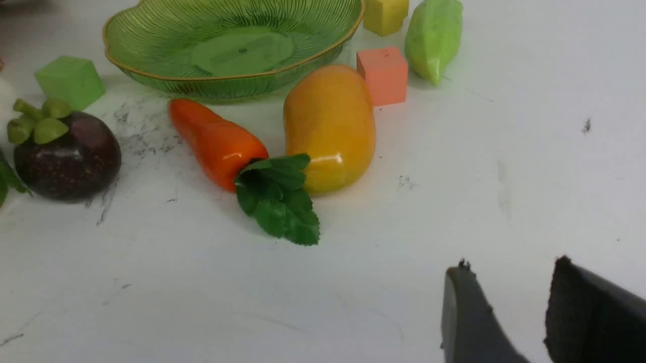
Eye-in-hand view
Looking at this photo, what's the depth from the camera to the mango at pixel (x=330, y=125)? 289 millimeters
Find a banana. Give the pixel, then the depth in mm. This image doesn't seem to have a banana in it.
